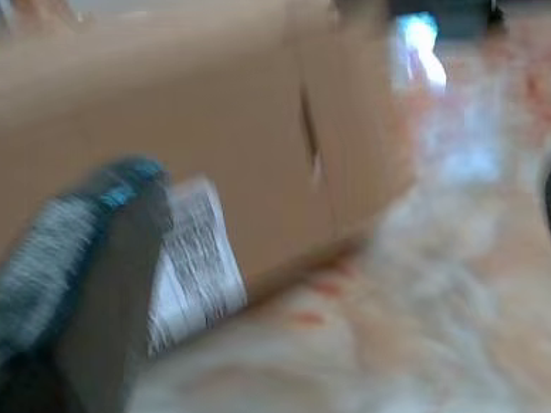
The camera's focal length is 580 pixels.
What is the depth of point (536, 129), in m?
0.400
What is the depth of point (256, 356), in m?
0.236
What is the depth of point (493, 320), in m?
0.229
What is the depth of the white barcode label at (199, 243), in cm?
26.2
